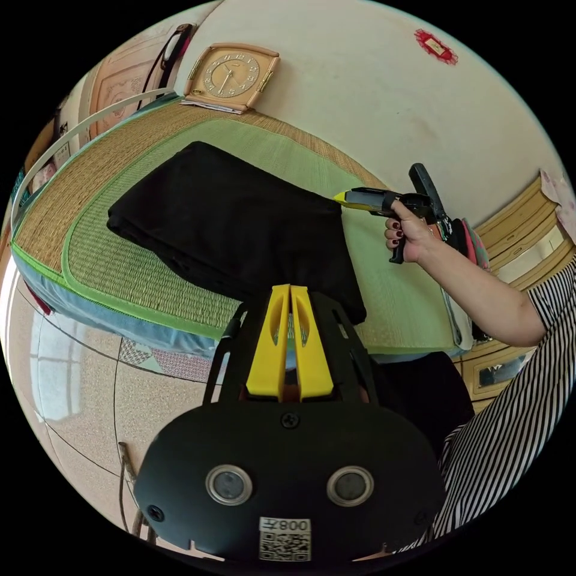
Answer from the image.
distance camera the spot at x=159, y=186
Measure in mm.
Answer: ~204 mm
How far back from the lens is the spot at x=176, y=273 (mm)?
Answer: ~221 mm
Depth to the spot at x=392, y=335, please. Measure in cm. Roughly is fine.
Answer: ~39 cm
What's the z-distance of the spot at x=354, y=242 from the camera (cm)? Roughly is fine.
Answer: ~48 cm
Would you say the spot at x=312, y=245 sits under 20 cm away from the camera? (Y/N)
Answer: N
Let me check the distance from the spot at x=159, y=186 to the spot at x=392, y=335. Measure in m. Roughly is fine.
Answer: ~0.61 m
